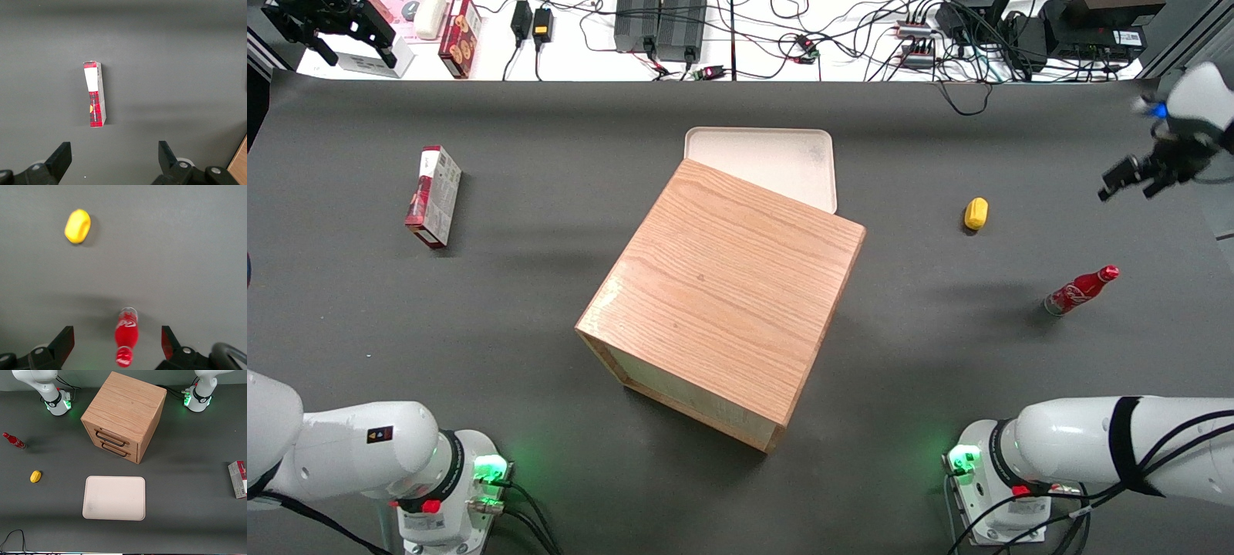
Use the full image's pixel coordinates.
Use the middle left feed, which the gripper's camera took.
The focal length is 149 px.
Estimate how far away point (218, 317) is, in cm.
42.3
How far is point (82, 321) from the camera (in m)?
0.44
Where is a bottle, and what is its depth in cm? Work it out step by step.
Location: (126, 342)
Edges: (114, 337), (138, 337)
Apparent span = 138 - 114 = 24 px
Real span ≈ 4.7 cm
Depth = focal length · real span / apparent span = 149 · 4.7 / 24 = 29.2 cm
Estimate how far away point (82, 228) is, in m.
0.35
